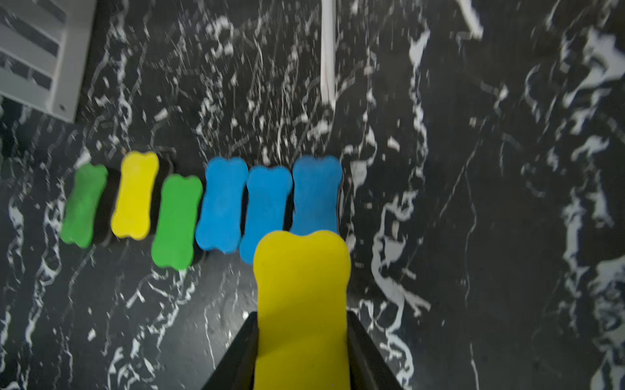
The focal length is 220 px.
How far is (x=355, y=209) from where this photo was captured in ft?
0.58

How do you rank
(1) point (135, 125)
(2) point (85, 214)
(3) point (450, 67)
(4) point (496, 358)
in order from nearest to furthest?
(4) point (496, 358) < (3) point (450, 67) < (2) point (85, 214) < (1) point (135, 125)

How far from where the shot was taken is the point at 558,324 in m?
0.14

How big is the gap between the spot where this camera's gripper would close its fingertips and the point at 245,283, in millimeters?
105

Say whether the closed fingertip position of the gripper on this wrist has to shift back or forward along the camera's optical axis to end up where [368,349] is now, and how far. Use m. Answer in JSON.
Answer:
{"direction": "back", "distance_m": 0.021}

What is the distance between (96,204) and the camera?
0.20 metres

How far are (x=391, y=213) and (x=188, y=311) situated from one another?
0.19 m

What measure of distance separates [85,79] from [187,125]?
0.504 ft

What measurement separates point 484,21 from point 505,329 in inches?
8.64

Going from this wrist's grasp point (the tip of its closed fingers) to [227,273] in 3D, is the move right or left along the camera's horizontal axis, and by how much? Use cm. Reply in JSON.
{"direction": "left", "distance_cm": 6.6}

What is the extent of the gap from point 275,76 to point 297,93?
2.8cm

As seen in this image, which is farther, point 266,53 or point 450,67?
point 266,53

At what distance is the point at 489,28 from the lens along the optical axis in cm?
17.6

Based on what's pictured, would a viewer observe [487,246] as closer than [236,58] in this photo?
Yes

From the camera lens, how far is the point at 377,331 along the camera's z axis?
0.16 m

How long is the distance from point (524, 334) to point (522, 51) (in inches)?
7.63

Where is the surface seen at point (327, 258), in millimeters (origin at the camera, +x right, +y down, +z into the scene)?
(10, 23, 87)

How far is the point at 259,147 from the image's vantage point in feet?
0.66

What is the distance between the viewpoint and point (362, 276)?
0.17m

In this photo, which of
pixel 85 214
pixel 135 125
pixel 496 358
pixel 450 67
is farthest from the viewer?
pixel 135 125

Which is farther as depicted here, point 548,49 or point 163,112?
point 163,112

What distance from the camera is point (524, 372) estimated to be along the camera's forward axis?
5.62 inches

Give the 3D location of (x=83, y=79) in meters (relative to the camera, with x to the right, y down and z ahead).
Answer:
(-0.255, -0.129, 0.255)

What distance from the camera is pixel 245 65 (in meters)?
0.21

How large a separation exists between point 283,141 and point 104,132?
0.20 m

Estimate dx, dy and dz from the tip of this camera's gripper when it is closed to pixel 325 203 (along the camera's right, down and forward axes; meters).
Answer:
(0.016, -0.046, 0.068)

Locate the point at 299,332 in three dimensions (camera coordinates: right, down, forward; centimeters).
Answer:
(-0.1, 4.7, 8.2)
